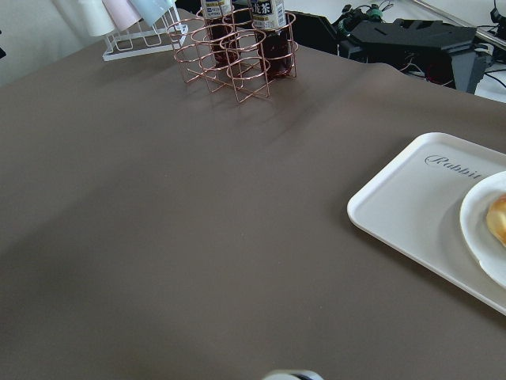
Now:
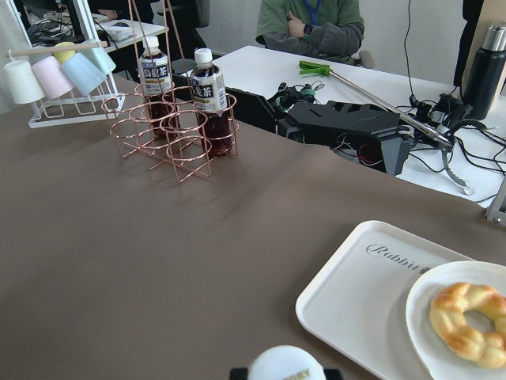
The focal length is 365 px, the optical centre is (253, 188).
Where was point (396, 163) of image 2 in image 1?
[468, 81]
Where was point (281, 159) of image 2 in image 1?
[341, 79]
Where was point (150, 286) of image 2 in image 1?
[212, 190]
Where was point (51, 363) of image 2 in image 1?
[130, 246]
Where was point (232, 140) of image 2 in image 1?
[292, 62]
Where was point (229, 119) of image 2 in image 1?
[289, 40]
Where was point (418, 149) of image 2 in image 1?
[497, 70]
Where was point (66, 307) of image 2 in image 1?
[141, 205]
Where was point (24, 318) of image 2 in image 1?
[107, 212]
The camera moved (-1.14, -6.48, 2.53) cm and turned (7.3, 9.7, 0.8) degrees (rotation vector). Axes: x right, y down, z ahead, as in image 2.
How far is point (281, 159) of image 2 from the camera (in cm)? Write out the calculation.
Same point in image 1: (341, 79)
Lens distortion: small
Without the rotation = (341, 79) rotated by (-7.3, -9.7, -0.8) degrees = (275, 129)
Shift in y = 129 - 159 = -30 px
Pixels from centre = 129 - 188 = -59 px
Depth = (focal length * move down - pixels from centre * move ahead) / shift = (365 * (-6.48) - (-59) * 2.53) / (-30) = (-2365.2 - (-149.27)) / (-30) = -2215.93 / (-30) = 73.9 cm
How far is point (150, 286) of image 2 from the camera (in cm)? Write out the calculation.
Same point in image 1: (212, 190)
Lens distortion: small
Without the rotation = (212, 190) rotated by (-7.3, -9.7, -0.8) degrees = (147, 239)
Shift in y = 239 - 286 = -47 px
Pixels from centre = 239 - 188 = 51 px
Depth = (focal length * move down - pixels from centre * move ahead) / shift = (365 * (-6.48) - 51 * 2.53) / (-47) = (-2365.2 - 129.03) / (-47) = -2494.23 / (-47) = 53.1 cm
